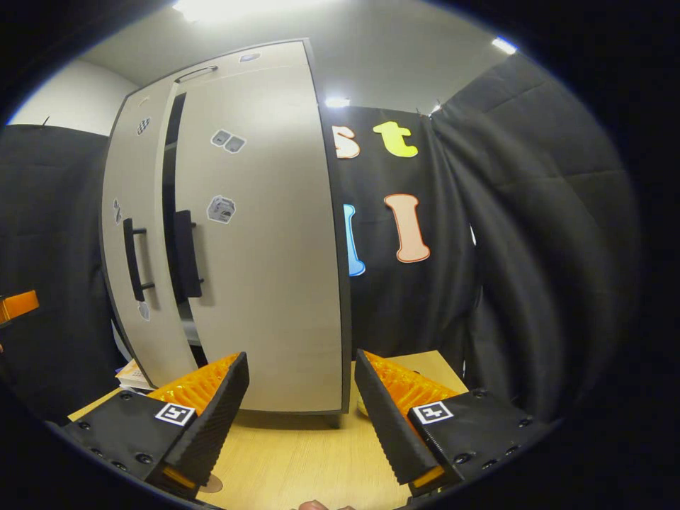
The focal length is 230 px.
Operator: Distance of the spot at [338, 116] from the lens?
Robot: ~93.8 cm.
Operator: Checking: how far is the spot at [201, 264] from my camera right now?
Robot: ~29.8 cm.
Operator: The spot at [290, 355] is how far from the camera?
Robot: ~34.5 cm.
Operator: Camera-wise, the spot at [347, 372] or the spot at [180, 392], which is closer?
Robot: The spot at [180, 392].
